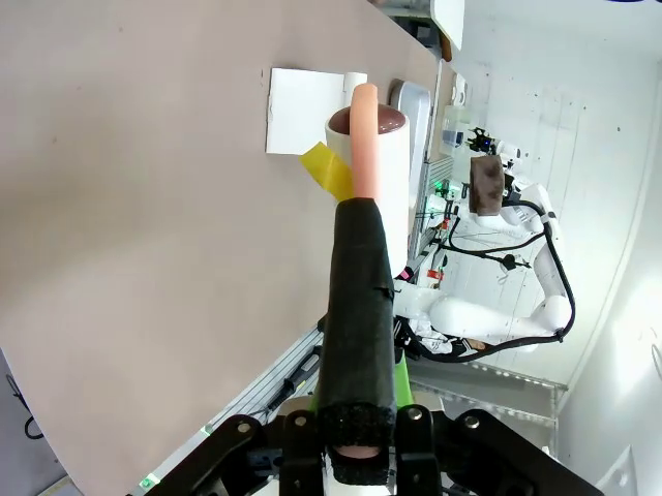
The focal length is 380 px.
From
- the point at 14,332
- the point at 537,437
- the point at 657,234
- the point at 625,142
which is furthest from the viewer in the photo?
the point at 537,437

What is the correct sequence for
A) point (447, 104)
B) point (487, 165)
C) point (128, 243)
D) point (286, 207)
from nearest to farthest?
point (128, 243)
point (286, 207)
point (487, 165)
point (447, 104)

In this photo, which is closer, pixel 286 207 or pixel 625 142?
pixel 286 207

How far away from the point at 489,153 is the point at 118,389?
7.015 feet

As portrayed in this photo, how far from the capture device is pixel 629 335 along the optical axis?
8.436ft

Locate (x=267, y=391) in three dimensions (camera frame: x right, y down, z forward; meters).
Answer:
(-0.159, 0.344, 0.891)

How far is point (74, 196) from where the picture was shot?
23.3cm

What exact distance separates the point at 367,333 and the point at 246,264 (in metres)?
0.376

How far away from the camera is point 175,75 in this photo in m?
0.284

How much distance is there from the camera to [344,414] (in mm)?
88

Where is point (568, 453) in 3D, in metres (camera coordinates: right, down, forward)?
(2.349, 1.978, 2.826)

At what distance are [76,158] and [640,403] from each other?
3.333 m

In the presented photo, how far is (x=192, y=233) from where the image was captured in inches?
14.25

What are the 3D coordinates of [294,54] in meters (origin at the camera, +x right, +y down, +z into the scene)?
(-0.046, -0.251, 0.427)

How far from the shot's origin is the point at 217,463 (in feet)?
0.264

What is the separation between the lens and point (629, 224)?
2.881 m

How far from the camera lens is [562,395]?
357.2cm

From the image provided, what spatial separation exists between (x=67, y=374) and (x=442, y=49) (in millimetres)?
3599

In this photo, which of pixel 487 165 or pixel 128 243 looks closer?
pixel 128 243

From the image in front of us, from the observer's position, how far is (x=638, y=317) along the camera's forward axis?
8.197 feet

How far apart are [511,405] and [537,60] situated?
3.542m

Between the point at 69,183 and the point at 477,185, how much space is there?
0.929m

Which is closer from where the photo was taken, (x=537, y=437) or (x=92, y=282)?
(x=92, y=282)
